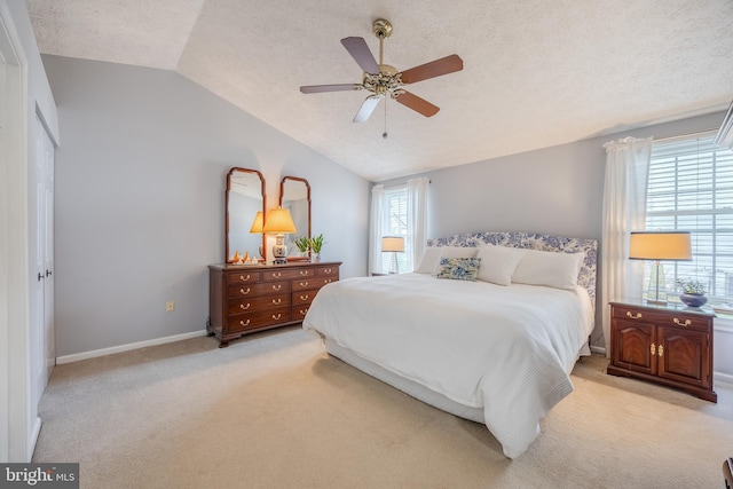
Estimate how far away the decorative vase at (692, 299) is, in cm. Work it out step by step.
Edge pixels: (680, 298), (707, 300)
Physical span: about 23.4 cm
Span in pixels = sqrt((707 - 680)^2 + (300 - 298)^2) = 27 px
Focal length: about 300 px
Distance from the camera = focal length * physical span / span in pixels = 300 * 23.4 / 27 = 260.0 cm
